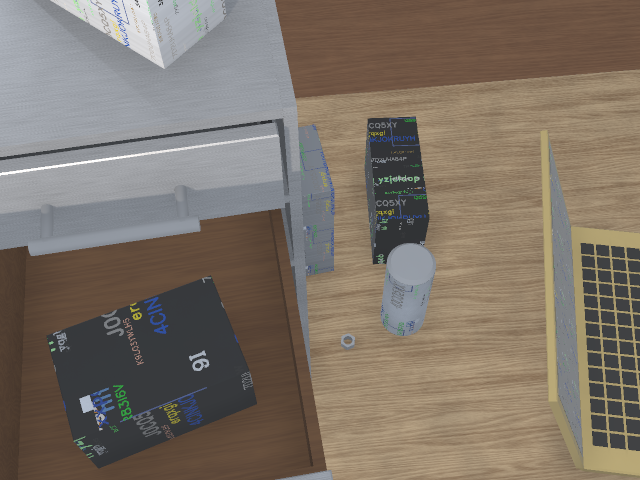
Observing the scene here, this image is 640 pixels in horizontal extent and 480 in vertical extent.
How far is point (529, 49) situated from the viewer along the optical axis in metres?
2.44

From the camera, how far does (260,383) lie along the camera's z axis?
0.58m

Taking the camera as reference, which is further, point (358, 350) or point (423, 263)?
point (358, 350)

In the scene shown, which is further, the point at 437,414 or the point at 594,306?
the point at 594,306

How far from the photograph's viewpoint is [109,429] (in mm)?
503

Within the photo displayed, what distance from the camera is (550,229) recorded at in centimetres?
77.7

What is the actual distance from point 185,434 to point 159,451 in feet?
0.07

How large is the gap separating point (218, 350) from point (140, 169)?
134 millimetres

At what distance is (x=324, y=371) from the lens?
901mm

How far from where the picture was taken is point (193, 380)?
51.5cm

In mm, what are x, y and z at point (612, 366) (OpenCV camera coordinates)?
(338, 146, 886)

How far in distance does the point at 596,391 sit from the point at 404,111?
474 mm

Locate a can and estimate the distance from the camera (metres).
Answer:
[407, 288], 0.820 metres

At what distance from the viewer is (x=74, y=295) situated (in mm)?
625

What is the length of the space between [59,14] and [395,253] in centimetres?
43.1

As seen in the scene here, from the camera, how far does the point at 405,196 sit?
2.972 ft

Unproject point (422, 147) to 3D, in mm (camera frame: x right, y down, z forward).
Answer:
(144, -130, 1079)

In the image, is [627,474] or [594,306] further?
[594,306]
